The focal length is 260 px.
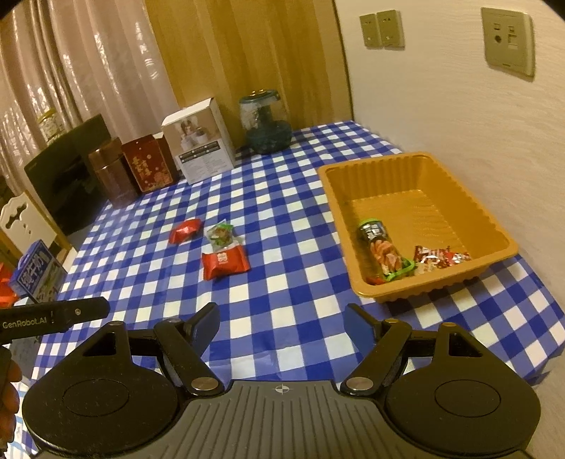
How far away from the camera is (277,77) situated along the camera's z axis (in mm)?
646

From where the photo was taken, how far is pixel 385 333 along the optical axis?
9.0 cm

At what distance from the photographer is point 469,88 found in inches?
10.67

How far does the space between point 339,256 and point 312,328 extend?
0.383 ft

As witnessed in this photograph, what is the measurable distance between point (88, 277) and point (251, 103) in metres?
0.560

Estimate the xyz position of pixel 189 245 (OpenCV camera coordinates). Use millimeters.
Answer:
(-169, 3, 471)

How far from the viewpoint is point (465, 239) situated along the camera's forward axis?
313 millimetres

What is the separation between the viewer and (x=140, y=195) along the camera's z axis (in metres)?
0.700

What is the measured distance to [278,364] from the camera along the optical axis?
268 mm

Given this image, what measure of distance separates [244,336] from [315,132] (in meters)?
0.625

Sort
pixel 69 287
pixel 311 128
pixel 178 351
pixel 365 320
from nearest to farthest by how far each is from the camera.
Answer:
pixel 178 351 → pixel 365 320 → pixel 69 287 → pixel 311 128

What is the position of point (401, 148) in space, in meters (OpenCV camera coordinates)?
(0.287, -0.228, 0.555)

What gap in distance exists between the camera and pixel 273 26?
1.780ft

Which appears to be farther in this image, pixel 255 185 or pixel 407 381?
pixel 255 185

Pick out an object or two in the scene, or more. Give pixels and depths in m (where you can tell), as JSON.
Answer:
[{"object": "dark-topped snack packet", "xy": [381, 249], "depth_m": 0.312}, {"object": "orange ribbed tray", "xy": [395, 170], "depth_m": 0.420}, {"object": "cream wall bearing sockets", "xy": [508, 42]}]

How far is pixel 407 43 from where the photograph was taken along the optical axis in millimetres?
355

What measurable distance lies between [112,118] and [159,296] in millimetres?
1513

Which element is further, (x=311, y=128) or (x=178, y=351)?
(x=311, y=128)
